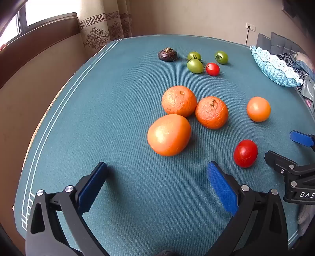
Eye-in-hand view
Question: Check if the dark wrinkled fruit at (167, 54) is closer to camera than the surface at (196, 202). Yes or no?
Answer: no

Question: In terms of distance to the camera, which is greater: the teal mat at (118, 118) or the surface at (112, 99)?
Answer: the surface at (112, 99)

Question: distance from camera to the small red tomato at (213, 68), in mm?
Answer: 189 millimeters

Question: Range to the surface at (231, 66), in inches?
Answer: 9.1 inches

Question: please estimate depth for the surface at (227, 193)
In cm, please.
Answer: 6.4 centimeters

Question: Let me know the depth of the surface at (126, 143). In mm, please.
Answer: 128 millimeters

